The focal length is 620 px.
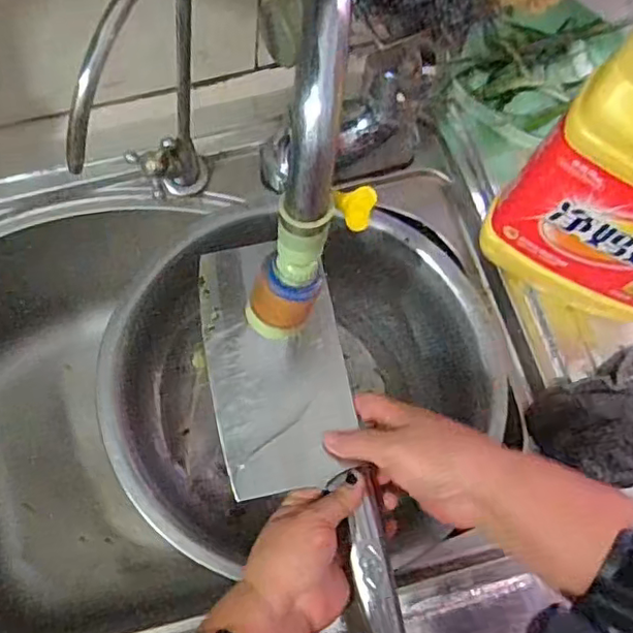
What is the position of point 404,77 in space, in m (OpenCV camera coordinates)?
(0.061, -0.175, 0.510)

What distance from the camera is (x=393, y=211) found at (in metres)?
0.585

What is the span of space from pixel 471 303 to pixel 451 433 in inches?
6.85

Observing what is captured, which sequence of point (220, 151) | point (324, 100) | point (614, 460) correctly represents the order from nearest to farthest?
1. point (324, 100)
2. point (614, 460)
3. point (220, 151)

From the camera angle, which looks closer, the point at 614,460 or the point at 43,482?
the point at 614,460

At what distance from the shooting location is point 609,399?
48.3cm

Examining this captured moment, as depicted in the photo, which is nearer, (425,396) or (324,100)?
(324,100)

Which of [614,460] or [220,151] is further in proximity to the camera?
[220,151]

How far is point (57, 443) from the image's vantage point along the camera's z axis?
24.67 inches

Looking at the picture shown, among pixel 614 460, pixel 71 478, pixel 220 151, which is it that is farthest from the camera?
pixel 71 478

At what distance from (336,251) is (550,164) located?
0.217 meters

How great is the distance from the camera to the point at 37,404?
628 millimetres

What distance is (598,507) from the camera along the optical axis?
35.0 cm

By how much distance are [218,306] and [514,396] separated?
0.254 m

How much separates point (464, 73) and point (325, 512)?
422 millimetres

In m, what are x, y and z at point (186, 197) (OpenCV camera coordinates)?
(-0.118, -0.102, 0.554)

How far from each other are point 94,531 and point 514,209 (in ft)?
1.635

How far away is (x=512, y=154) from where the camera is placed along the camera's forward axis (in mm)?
570

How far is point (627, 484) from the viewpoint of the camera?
0.483 m

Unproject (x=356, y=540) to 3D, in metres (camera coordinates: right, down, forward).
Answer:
(0.026, 0.151, 0.404)

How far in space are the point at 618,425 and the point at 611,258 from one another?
122 millimetres

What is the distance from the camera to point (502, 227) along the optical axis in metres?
0.496

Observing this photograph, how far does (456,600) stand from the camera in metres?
0.444
